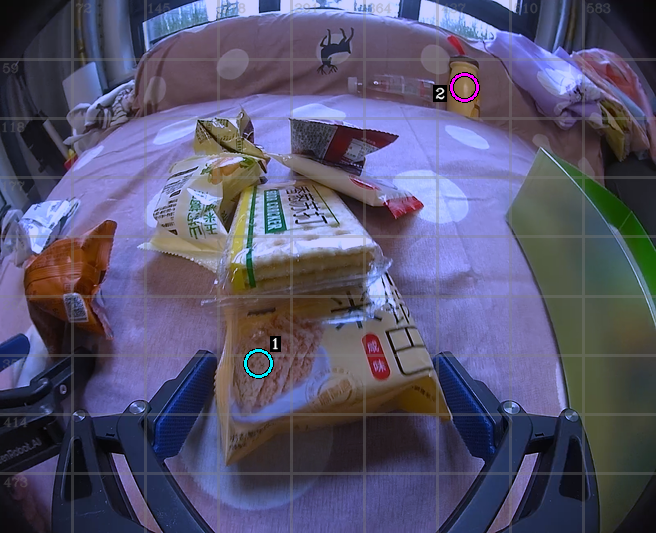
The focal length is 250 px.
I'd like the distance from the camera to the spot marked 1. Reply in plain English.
Around 7.9 cm.
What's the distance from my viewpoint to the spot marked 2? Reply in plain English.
About 31.5 cm.
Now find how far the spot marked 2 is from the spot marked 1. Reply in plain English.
Roughly 53.5 cm in a straight line.
